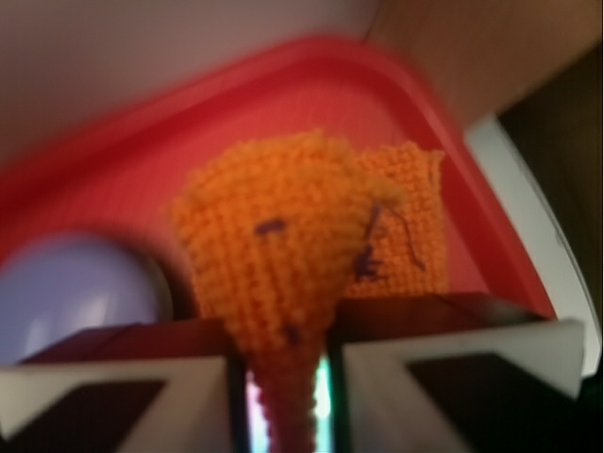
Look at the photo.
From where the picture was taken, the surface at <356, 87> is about 156 mm away.
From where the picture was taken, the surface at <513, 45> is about 103 mm away.
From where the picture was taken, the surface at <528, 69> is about 104 mm away.
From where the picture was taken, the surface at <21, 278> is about 110 mm away.
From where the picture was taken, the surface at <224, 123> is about 151 mm away.
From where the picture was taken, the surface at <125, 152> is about 142 mm away.
